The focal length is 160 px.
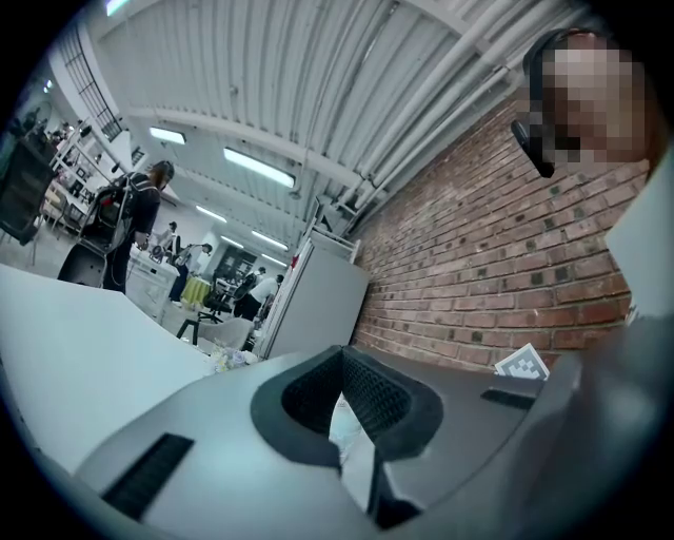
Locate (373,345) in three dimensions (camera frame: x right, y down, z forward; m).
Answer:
(0.207, 0.476, 0.917)

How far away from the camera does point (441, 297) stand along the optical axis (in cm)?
63.3

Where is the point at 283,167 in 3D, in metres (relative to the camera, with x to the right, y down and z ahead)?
(-0.913, -1.656, 2.259)

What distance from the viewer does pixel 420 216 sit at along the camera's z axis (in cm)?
103.1

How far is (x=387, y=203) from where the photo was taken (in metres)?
1.799

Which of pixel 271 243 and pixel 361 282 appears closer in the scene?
pixel 361 282

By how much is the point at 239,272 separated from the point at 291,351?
13.711 ft

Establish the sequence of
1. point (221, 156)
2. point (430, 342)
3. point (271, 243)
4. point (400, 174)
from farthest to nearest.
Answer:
point (271, 243)
point (221, 156)
point (400, 174)
point (430, 342)

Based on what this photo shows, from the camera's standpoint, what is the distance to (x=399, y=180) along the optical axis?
66.69 inches

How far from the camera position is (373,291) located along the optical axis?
1236 mm

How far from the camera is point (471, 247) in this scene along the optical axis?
1.878 ft

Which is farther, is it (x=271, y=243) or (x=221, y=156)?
(x=271, y=243)

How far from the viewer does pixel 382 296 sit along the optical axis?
1.076 meters

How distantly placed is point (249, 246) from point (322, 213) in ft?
8.647

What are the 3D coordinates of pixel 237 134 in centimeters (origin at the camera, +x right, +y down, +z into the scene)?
(-141.2, -185.3, 157.5)

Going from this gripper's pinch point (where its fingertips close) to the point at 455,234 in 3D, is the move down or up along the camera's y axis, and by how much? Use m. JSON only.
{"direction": "up", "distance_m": 0.223}

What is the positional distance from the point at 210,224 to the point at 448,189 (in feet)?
18.785

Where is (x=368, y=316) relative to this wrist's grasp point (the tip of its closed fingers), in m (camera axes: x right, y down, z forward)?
(0.200, 0.303, 1.020)

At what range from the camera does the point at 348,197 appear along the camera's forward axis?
199.5 cm

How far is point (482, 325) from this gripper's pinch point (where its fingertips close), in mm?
579

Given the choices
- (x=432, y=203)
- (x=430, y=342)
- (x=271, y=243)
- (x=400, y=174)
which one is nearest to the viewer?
(x=430, y=342)

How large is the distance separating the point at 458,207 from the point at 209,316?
12.494 feet

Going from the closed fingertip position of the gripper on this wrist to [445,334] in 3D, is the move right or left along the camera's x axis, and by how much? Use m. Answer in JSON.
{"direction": "right", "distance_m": 0.411}

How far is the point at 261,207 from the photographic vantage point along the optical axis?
3.421 metres

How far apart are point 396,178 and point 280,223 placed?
9.889 ft

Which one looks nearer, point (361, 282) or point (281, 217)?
point (361, 282)

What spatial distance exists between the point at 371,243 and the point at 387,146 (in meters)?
0.979
